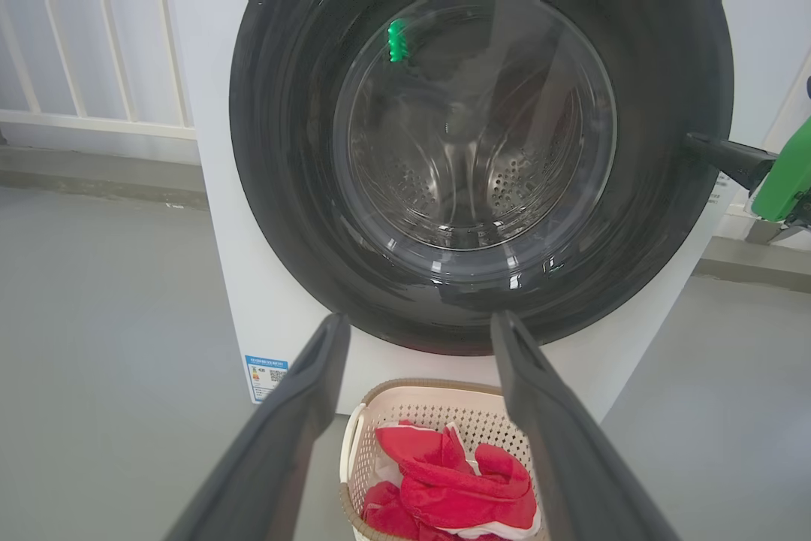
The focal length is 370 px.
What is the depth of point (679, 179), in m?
0.358
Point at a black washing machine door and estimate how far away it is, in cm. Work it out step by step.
Position in the image: (300, 187)
Endpoints: (240, 178), (715, 178)
Size in the image = 715 − 240 = 475 px
Physical size ≈ 47.9 cm
Depth = focal length × physical size / size in the image = 370 × 47.9 / 475 = 37.3 cm
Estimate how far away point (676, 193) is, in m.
0.364
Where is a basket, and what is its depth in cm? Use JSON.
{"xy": [420, 386], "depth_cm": 56.9}
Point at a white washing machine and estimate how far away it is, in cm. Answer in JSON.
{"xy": [221, 222], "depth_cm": 44.9}
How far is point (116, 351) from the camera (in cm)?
74.0
